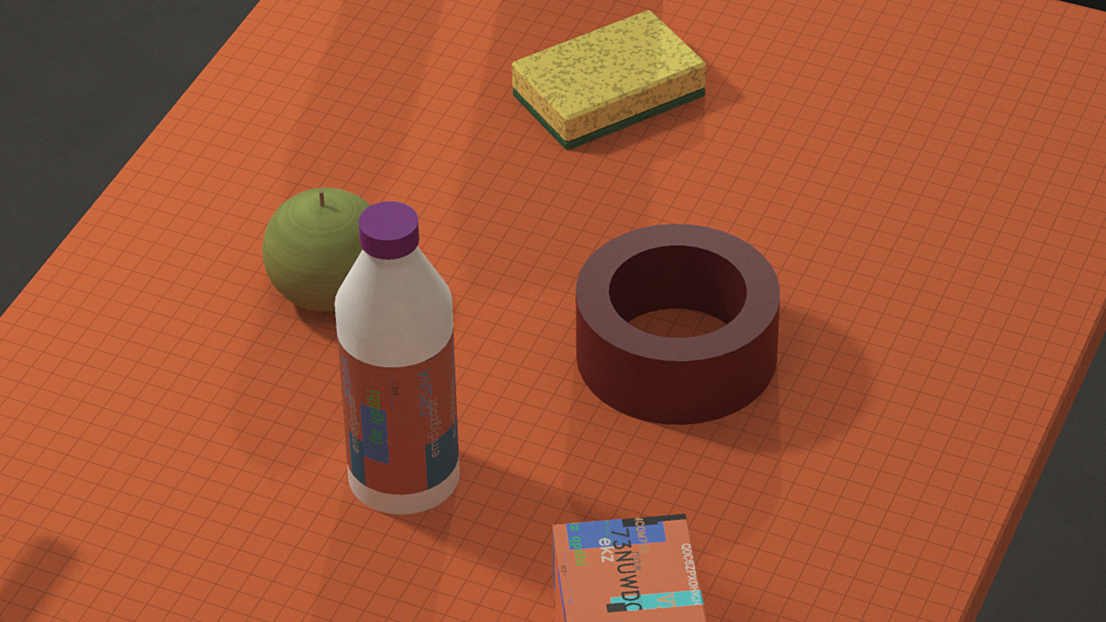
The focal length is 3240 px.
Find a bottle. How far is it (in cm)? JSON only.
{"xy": [397, 368], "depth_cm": 165.1}
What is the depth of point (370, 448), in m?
1.70
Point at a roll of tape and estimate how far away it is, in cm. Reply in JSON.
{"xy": [676, 364], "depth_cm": 174.0}
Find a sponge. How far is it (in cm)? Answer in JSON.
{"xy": [608, 79], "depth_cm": 195.2}
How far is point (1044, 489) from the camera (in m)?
2.83
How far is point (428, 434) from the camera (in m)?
1.69
